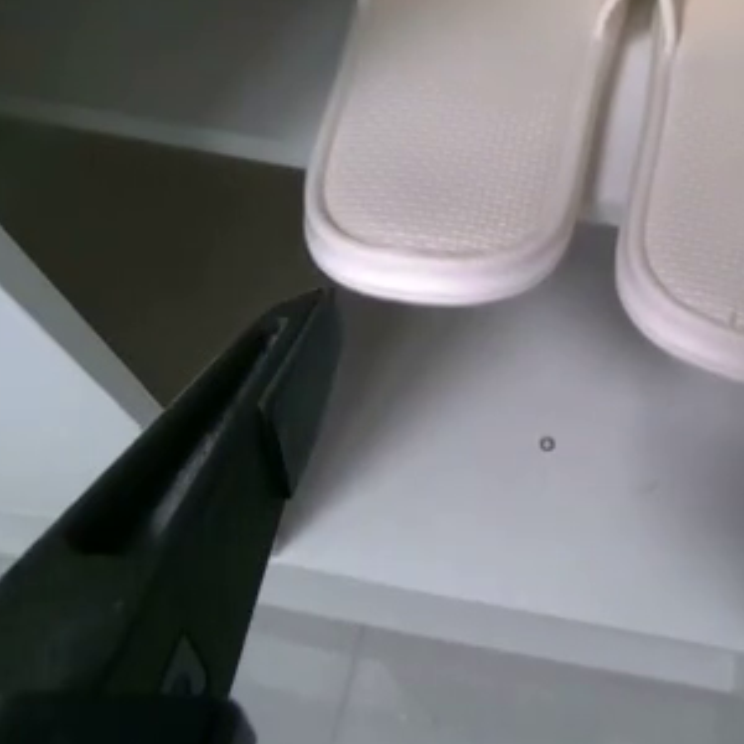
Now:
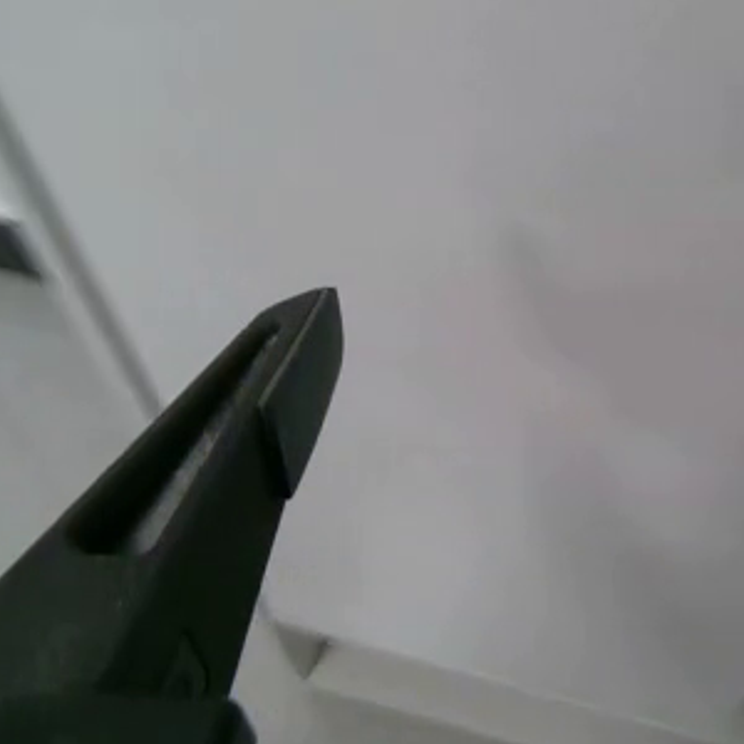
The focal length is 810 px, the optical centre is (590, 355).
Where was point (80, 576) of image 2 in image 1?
on the gripper
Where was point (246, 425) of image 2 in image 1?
on the gripper
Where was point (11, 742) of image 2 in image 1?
on the gripper
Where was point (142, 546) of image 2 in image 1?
on the gripper
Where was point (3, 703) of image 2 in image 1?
on the gripper
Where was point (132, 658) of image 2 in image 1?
on the gripper
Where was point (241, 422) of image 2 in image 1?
on the gripper
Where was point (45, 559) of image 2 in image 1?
on the gripper
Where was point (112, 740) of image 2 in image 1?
on the gripper
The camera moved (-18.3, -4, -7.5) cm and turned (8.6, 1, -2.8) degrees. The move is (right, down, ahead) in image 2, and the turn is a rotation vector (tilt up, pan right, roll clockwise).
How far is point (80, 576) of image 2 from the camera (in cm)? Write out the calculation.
Same point in image 1: it moves with the camera, so can't triangulate
Estimated depth ≈ 7.0 cm
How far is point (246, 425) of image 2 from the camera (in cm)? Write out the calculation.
Same point in image 1: it moves with the camera, so can't triangulate
Estimated depth ≈ 9.2 cm
